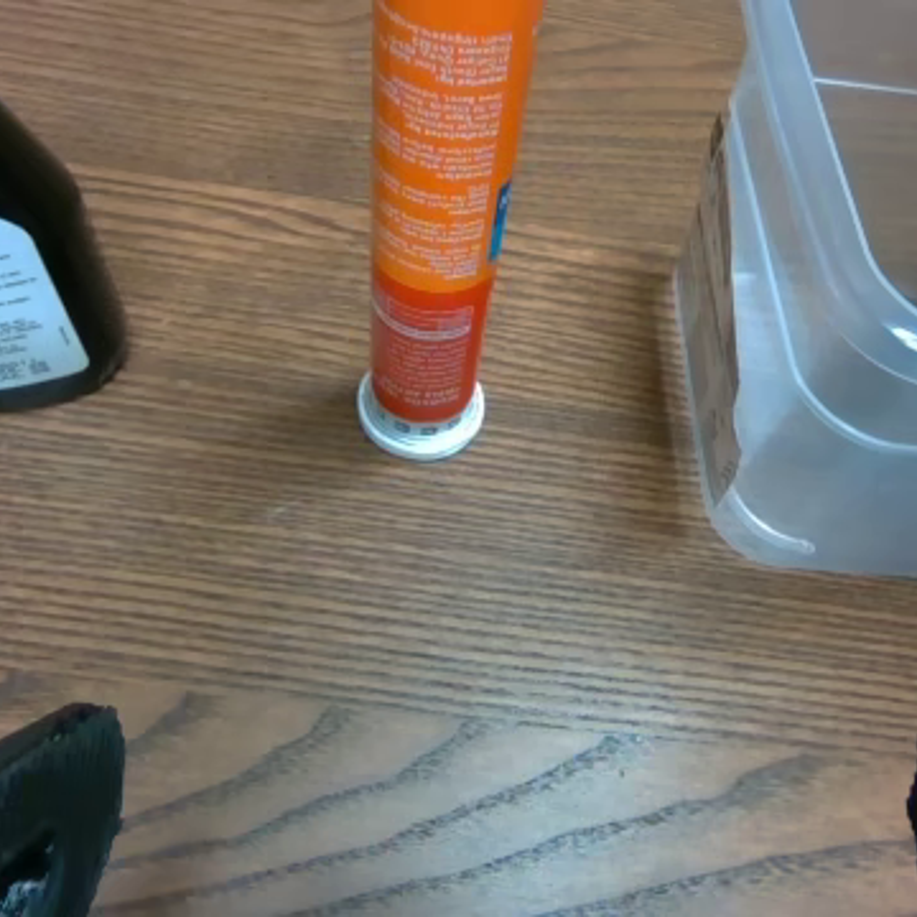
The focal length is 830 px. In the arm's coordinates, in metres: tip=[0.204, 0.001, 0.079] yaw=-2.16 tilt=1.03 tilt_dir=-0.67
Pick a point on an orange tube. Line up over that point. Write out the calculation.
Orange tube: at (452, 67)
Going straight down, the gripper lands at: (446, 857)
Offset right in the image ≈ -0.013 m
Offset up in the image ≈ 0.096 m
Image right, in the arm's axes = (cos(yaw), sin(yaw)) = (cos(-2.16), sin(-2.16)) = (-0.556, -0.831)
Image up, in the arm's axes = (-sin(yaw), cos(yaw)) = (0.831, -0.556)
Move = offset right × image right + offset up × image up = -0.013 × (-0.556, -0.831) + 0.096 × (0.831, -0.556) = (0.087, -0.043) m
Goal = tip + move = (0.204, 0.001) + (0.087, -0.043) = (0.291, -0.042) m
Distance to move = √(0.087² + (-0.043)²) = 0.097 m
Lined up before moving (within 0.02 m)? 0.097 ≥ 0.02, so no
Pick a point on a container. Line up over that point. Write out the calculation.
Container: at (910, 136)
Going straight down, the gripper lands at: (446, 857)
Offset right in the image ≈ 0.176 m
Offset up in the image ≈ 0.274 m
Image right, in the arm's axes = (cos(yaw), sin(yaw)) = (cos(-2.16), sin(-2.16)) = (-0.556, -0.831)
Image up, in the arm's axes = (-sin(yaw), cos(yaw)) = (0.831, -0.556)
Move = offset right × image right + offset up × image up = 0.176 × (-0.556, -0.831) + 0.274 × (0.831, -0.556) = (0.130, -0.299) m
Goal = tip + move = (0.204, 0.001) + (0.130, -0.299) = (0.334, -0.298) m
Distance to move = √(0.130² + (-0.299)²) = 0.326 m
Lined up before moving (within 0.02 m)? 0.326 ≥ 0.02, so no
